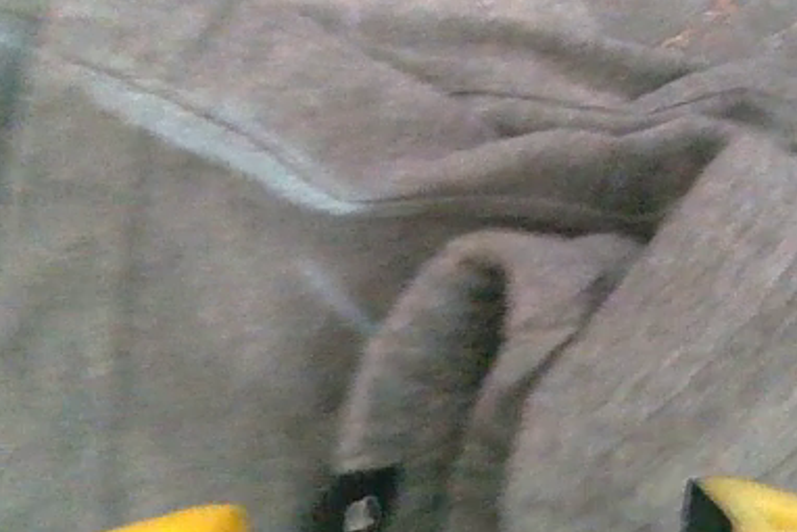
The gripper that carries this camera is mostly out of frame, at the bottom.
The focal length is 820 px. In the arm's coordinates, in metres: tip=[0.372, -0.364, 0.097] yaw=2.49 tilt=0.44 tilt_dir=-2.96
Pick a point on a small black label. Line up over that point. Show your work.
Small black label: at (353, 510)
Going straight down, the gripper lands at: (367, 365)
Error right in the image ≈ -0.007 m
Error up in the image ≈ -0.015 m
Image right, in the arm's axes = (cos(yaw), sin(yaw)) = (cos(2.49), sin(2.49)) = (-0.795, 0.606)
Image up, in the arm's axes = (-sin(yaw), cos(yaw)) = (-0.606, -0.795)
Move = error right × image right + error up × image up = -0.007 × (-0.795, 0.606) + (-0.015) × (-0.606, -0.795) = (0.015, 0.008) m
Goal = tip + move = (0.372, -0.364) + (0.015, 0.008) = (0.387, -0.356) m
Distance to move = √(0.015² + 0.008²) = 0.017 m
Lined up before the move (within 0.02 m)? 0.017 < 0.02, so yes
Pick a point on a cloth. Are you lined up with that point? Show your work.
Cloth: at (553, 278)
Going straight down, the gripper lands at: (367, 365)
Error right in the image ≈ 0.027 m
Error up in the image ≈ 0.019 m
Image right, in the arm's axes = (cos(yaw), sin(yaw)) = (cos(2.49), sin(2.49)) = (-0.795, 0.606)
Image up, in the arm's axes = (-sin(yaw), cos(yaw)) = (-0.606, -0.795)
Move = error right × image right + error up × image up = 0.027 × (-0.795, 0.606) + 0.019 × (-0.606, -0.795) = (-0.033, 0.001) m
Goal = tip + move = (0.372, -0.364) + (-0.033, 0.001) = (0.339, -0.363) m
Distance to move = √((-0.033)² + 0.001²) = 0.033 m
Lined up (within 0.02 m)? 0.033 ≥ 0.02, so no
